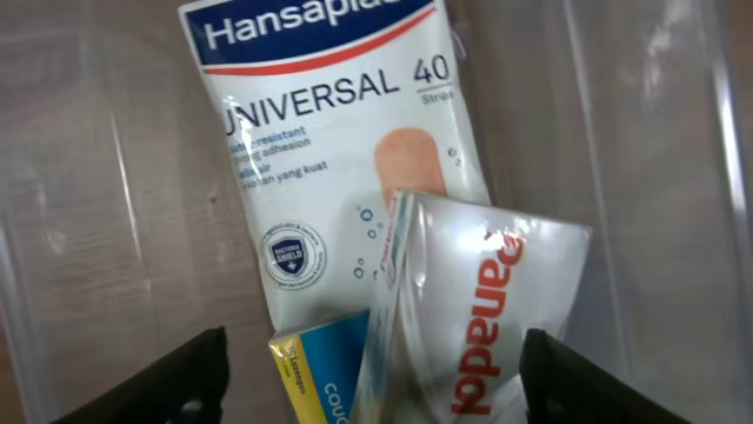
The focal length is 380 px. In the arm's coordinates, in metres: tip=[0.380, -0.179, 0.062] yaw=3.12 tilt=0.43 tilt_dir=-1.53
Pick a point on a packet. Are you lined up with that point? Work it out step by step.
Packet: at (331, 71)
Where the gripper would land: (375, 323)
Error right in the picture ≈ -0.014 m
Error up in the picture ≈ 0.076 m
Picture right, in the arm's axes = (cos(yaw), sin(yaw)) = (cos(3.12), sin(3.12)) = (-1.000, 0.022)
Picture up, in the arm's axes = (-sin(yaw), cos(yaw)) = (-0.022, -1.000)
Move = error right × picture right + error up × picture up = -0.014 × (-1.000, 0.022) + 0.076 × (-0.022, -1.000) = (0.012, -0.076) m
New position = tip + move = (0.380, -0.179) + (0.012, -0.076) = (0.392, -0.255) m
Distance to move = √(0.012² + (-0.076)²) = 0.077 m
Lined up (within 0.02 m)? 0.077 ≥ 0.02, so no
